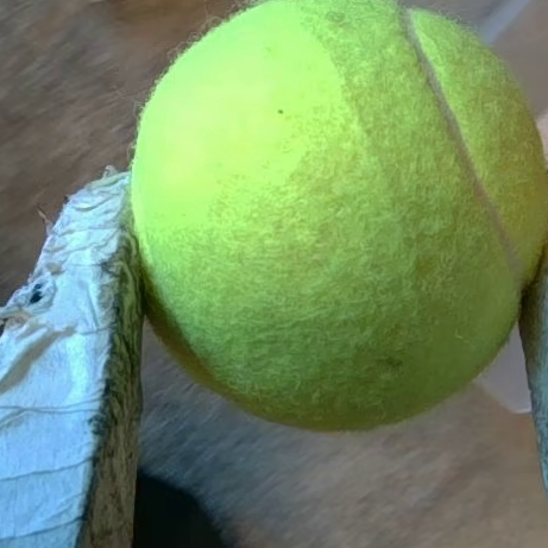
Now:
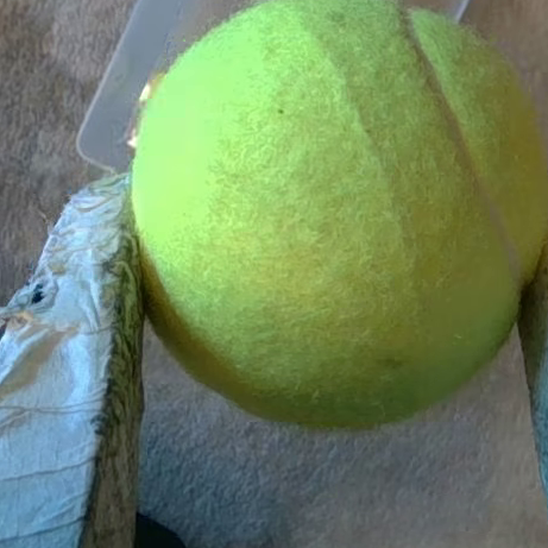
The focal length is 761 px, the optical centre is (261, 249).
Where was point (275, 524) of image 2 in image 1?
out of view
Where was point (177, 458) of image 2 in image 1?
[287, 509]
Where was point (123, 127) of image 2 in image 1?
hidden
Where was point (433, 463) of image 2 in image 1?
out of view
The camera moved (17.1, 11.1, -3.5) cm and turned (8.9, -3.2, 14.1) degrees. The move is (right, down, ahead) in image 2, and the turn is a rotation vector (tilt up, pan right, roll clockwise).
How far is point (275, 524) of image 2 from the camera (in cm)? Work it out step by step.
In image 1: out of view, so can't triangulate
Depth ≈ 57.5 cm
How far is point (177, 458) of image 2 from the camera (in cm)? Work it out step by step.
In image 1: (287, 509)
Lens distortion: small
Without the rotation = (287, 509) rotated by (-8.9, 3.2, -14.1) degrees = (415, 629)
Parallax in x = 415 - 177 = 238 px
Pixels from centre = 415 - 261 = 154 px
Depth = (focal length · move right - pixels from centre · move ahead) / parallax = (761 · 17.1 - 154 · (-3.5)) / 238 = (13013.1 - (-539)) / 238 = 13552.1 / 238 = 56.9 cm
